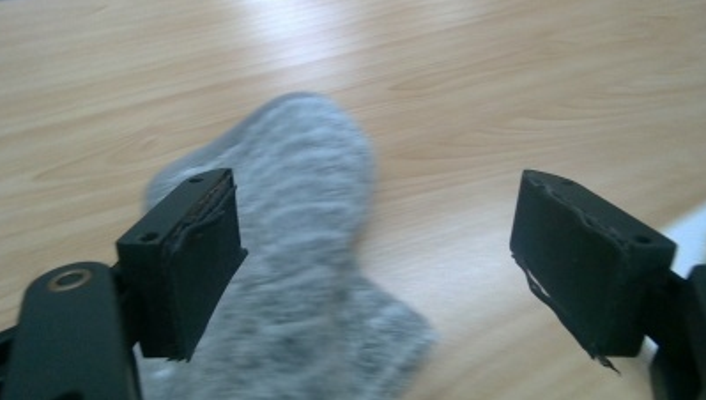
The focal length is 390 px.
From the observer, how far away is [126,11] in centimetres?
30.2

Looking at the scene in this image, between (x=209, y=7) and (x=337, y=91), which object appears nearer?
(x=337, y=91)

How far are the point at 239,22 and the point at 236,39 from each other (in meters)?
0.022

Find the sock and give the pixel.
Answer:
(296, 252)

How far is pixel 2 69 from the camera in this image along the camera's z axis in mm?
261

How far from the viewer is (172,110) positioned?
0.244 m

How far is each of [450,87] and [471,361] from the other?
6.90 inches

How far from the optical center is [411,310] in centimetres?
17.7

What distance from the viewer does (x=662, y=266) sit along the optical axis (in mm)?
70

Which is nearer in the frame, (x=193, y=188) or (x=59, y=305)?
(x=59, y=305)

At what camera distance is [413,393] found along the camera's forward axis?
0.520 ft

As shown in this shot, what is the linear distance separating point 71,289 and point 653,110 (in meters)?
0.321

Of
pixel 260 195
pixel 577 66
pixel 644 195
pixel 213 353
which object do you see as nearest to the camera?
pixel 213 353

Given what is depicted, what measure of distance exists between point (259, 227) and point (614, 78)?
265mm

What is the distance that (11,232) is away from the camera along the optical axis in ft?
0.639

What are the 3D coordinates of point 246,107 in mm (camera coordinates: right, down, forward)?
(-69, -60, 247)

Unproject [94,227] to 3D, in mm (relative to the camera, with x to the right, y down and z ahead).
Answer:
(-134, 14, 197)

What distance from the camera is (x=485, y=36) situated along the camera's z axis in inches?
11.57
